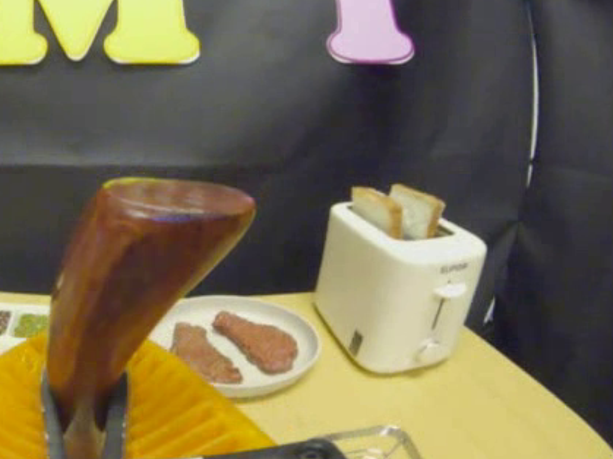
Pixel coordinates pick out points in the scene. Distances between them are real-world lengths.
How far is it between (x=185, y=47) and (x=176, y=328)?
0.466m

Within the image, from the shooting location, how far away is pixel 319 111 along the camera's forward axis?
0.756 metres

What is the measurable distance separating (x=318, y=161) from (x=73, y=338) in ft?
2.342

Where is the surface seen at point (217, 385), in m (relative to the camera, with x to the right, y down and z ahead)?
(-0.073, 0.178, 0.448)

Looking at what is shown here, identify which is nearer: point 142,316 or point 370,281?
point 142,316

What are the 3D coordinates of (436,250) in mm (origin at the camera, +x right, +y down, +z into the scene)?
(141, 29, 481)

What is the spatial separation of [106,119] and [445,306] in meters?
0.552

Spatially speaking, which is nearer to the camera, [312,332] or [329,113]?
[312,332]

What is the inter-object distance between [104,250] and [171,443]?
50mm

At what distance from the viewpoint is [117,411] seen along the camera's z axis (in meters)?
0.095

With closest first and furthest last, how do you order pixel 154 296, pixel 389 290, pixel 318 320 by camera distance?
1. pixel 154 296
2. pixel 389 290
3. pixel 318 320

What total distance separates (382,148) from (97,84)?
50.2cm

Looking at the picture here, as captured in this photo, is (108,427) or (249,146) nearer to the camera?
(108,427)

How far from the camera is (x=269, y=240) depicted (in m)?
0.788

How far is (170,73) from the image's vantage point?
2.138 feet

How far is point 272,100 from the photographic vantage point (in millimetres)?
721

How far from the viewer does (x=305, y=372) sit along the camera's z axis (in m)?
0.488

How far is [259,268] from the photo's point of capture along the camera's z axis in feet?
2.616

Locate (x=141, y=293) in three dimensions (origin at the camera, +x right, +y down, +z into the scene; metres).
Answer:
(-0.030, 0.014, 0.084)

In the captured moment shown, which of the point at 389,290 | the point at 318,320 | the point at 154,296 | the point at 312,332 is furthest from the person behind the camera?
the point at 318,320

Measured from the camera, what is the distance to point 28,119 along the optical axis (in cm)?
58.0

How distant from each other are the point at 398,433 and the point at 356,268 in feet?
0.730

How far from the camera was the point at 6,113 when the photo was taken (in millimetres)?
563
